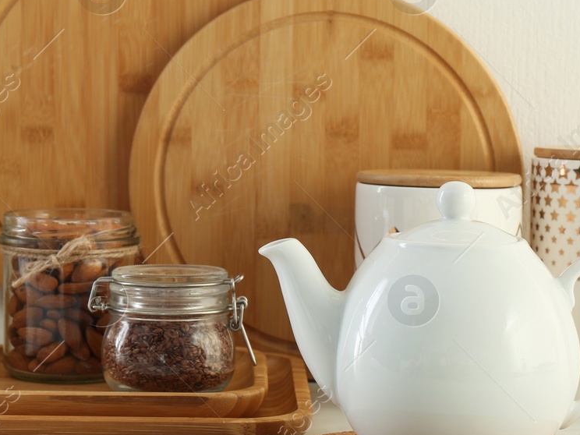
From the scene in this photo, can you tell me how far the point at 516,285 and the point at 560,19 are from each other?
1.50 ft

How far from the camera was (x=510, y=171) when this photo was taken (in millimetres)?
997

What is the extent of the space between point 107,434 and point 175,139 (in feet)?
1.09

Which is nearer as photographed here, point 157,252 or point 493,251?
point 493,251

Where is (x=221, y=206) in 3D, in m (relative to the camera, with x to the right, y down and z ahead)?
(-0.07, -0.01, 1.01)

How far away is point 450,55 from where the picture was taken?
38.8 inches

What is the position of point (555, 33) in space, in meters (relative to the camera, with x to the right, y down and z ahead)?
(0.27, -0.19, 1.02)

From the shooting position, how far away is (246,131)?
100 cm

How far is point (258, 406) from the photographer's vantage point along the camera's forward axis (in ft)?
2.65

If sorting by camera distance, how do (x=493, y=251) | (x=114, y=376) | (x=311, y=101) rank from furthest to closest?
(x=311, y=101) → (x=114, y=376) → (x=493, y=251)

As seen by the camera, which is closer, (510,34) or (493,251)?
(493,251)

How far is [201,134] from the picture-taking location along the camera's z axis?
1.00 m

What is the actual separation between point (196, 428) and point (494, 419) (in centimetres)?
24

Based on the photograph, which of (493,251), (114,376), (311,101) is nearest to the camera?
(493,251)

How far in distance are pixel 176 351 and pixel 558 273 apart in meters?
0.37

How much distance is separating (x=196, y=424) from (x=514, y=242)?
0.91 ft

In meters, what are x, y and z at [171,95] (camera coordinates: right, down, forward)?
(-0.12, -0.12, 0.99)

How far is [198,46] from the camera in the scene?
99cm

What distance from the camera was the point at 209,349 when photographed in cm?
81

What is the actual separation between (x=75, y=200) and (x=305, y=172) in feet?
0.79

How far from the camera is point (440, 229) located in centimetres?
68

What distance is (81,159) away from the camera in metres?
1.02
